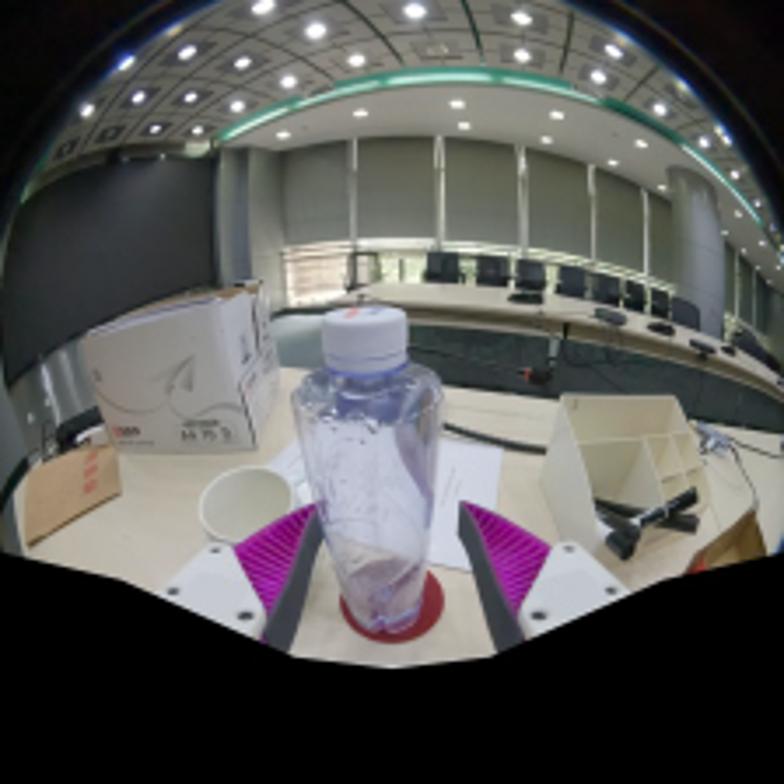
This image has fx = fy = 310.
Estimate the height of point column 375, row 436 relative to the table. 8.0 inches
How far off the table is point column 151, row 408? 3.5 inches
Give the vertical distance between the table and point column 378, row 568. 4.7 inches
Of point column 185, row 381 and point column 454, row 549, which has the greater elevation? point column 185, row 381
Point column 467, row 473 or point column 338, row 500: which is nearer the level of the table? point column 467, row 473
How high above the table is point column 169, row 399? 4.0 inches
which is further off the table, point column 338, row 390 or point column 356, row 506 point column 338, row 390
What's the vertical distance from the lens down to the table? 10.3 inches
